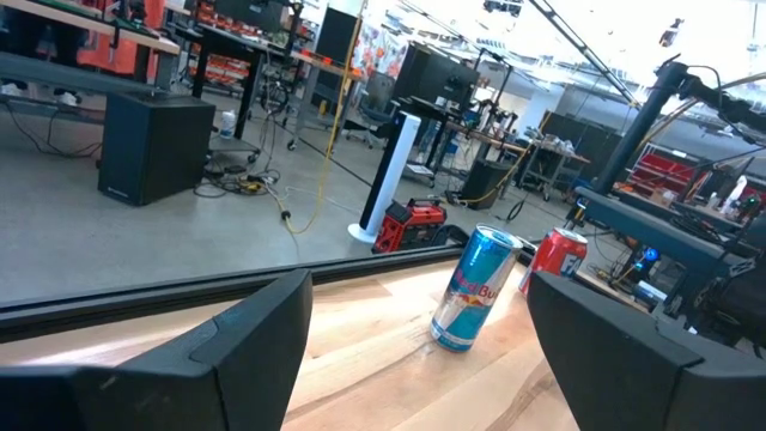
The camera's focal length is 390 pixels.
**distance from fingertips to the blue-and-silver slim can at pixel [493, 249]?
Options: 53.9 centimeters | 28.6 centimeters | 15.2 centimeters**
28.6 centimeters

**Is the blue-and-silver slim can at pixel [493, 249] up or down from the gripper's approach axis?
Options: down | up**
down

